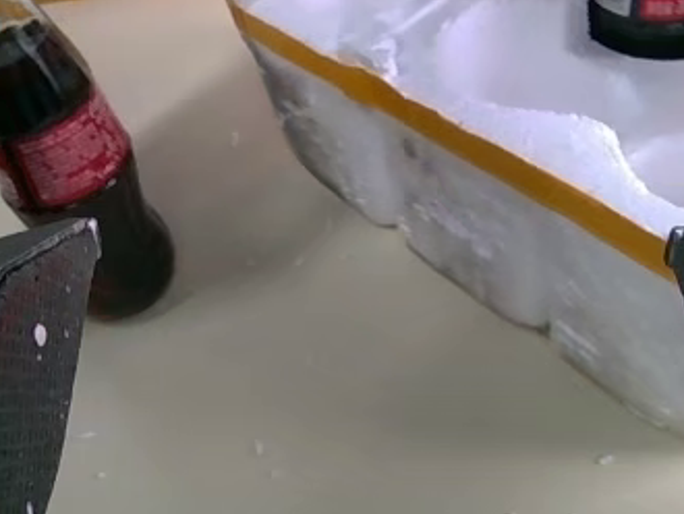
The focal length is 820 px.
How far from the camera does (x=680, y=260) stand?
0.101 metres

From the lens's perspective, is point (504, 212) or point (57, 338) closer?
point (57, 338)

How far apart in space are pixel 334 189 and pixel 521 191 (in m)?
0.136

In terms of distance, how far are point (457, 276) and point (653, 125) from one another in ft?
0.297

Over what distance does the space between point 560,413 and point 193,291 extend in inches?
6.19

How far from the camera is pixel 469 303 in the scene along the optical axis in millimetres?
326

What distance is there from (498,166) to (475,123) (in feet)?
0.050

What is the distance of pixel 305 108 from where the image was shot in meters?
0.339

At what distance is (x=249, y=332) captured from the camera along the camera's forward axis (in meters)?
0.336

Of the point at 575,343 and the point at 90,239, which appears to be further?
the point at 575,343

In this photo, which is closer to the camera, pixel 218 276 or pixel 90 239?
pixel 90 239

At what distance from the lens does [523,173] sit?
0.243 m

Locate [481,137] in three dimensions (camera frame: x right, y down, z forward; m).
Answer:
(0.042, -0.036, 0.248)

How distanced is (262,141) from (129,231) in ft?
0.337

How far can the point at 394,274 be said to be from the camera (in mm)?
342

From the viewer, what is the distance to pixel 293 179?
38.9cm

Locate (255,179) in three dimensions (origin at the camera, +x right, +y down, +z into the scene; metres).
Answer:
(-0.042, -0.038, 0.393)

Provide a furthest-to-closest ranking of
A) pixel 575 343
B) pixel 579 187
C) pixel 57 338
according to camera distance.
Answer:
pixel 575 343
pixel 579 187
pixel 57 338

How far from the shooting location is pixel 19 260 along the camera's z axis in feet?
0.251

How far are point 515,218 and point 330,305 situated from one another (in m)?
0.101

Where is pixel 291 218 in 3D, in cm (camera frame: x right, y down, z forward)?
(-2.3, -1.8, 37.3)

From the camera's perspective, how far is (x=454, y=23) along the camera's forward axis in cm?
29.8

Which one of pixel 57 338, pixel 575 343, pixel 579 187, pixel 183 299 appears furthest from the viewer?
pixel 183 299
